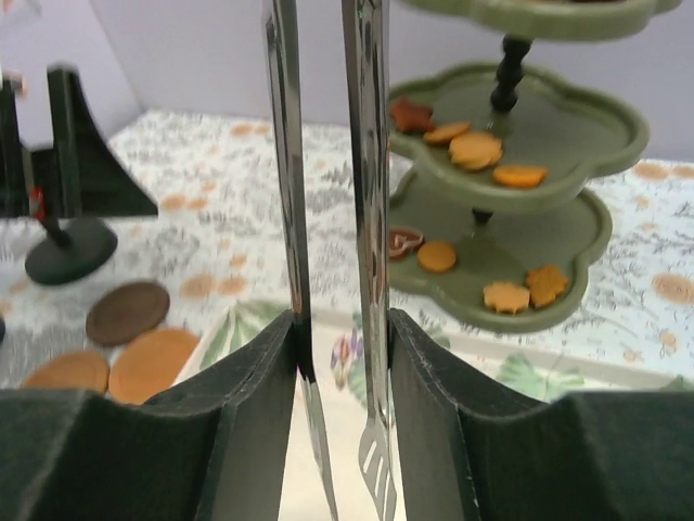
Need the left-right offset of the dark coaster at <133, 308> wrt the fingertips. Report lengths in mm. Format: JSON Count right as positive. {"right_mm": -233}
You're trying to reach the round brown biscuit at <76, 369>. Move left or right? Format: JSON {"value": "left"}
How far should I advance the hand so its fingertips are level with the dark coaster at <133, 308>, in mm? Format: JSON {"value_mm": 179}
